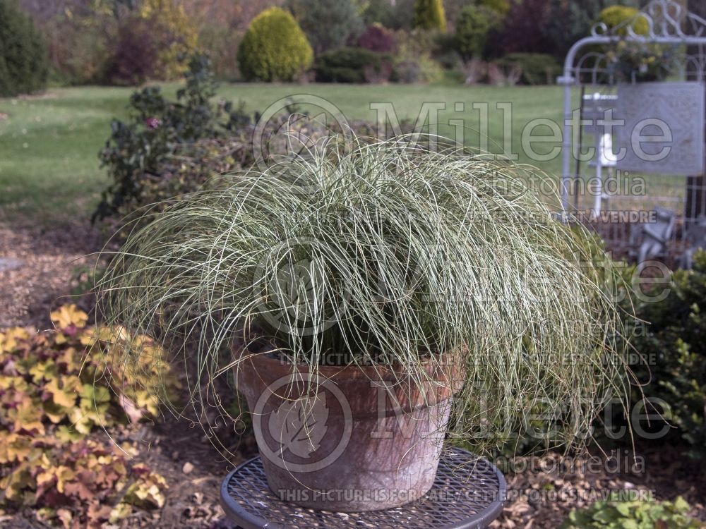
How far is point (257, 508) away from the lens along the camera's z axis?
1.69m

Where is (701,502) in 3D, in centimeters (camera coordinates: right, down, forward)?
(131, 89, 271)

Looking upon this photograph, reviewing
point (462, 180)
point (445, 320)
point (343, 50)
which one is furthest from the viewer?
point (343, 50)

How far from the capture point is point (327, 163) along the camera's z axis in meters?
2.00

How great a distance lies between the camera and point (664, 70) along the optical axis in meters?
5.46

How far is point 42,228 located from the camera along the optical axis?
6.35 m

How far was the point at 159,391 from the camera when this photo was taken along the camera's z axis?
10.1 ft

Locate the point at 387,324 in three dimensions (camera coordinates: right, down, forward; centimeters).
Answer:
(7, 13, 156)

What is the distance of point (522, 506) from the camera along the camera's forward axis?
2.67 m

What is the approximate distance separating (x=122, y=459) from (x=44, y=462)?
263 mm

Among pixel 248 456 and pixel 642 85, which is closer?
pixel 248 456

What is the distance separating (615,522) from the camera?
195 centimetres

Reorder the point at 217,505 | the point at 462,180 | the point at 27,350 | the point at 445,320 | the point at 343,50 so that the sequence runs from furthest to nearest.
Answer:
the point at 343,50 → the point at 27,350 → the point at 217,505 → the point at 462,180 → the point at 445,320

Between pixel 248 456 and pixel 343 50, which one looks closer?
pixel 248 456

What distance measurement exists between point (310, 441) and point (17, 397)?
1.77 metres

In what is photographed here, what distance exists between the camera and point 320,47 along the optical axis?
78.9 feet

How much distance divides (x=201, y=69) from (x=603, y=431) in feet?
13.3

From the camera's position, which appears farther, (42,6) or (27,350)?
(42,6)

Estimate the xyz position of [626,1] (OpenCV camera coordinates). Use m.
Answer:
(8.43, -8.12, 22.27)

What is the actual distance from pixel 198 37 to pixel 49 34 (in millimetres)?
3983

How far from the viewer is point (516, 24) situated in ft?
72.5

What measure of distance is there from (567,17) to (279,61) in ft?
29.7

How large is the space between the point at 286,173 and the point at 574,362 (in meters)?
0.95
